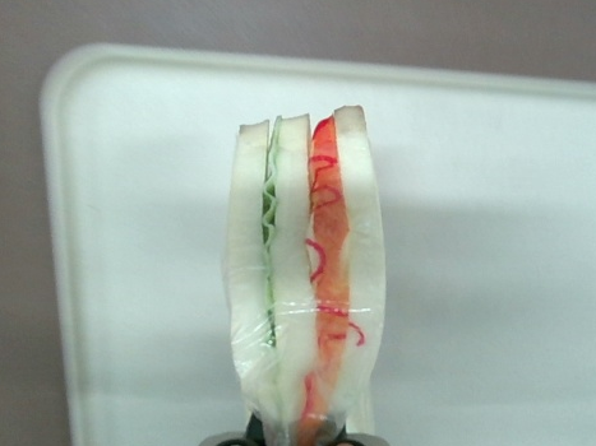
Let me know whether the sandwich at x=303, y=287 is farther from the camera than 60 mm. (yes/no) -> Yes.
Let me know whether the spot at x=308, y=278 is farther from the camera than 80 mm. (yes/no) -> Yes.
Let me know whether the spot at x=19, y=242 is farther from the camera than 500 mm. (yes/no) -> No.
